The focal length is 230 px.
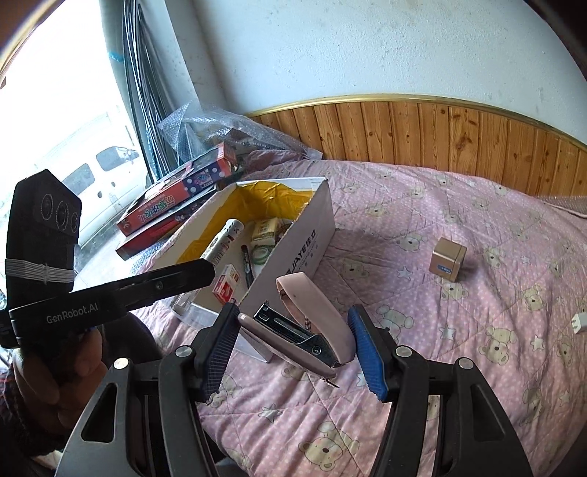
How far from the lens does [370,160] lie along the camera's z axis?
0.691 metres

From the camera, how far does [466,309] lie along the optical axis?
254 mm

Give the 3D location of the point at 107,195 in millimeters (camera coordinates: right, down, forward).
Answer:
(-3862, -1109, 3408)

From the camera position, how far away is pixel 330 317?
10.6 cm

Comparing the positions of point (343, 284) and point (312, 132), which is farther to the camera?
point (312, 132)

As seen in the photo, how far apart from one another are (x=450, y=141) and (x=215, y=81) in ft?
3.225

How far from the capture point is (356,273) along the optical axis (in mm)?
369

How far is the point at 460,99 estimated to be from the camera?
14.61 inches

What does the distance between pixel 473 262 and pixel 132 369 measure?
44.1cm

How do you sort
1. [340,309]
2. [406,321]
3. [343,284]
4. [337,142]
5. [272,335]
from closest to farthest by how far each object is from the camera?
[272,335] → [406,321] → [340,309] → [343,284] → [337,142]

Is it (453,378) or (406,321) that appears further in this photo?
(406,321)

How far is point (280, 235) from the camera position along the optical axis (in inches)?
19.03

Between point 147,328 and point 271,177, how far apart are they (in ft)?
1.968

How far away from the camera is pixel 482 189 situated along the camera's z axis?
43.8 cm

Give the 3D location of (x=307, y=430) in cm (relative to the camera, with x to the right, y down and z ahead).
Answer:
(1.7, 21.3, 20.2)

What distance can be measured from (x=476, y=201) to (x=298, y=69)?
684mm

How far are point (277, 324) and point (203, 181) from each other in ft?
2.194

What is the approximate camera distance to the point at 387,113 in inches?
21.29

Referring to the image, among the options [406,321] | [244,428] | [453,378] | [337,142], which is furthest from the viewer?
[337,142]

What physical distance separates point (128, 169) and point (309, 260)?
509.5 cm

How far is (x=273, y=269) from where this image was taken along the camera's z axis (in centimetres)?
26.8

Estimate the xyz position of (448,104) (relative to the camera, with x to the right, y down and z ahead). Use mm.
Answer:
(414, -387, 403)

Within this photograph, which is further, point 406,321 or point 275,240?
point 275,240
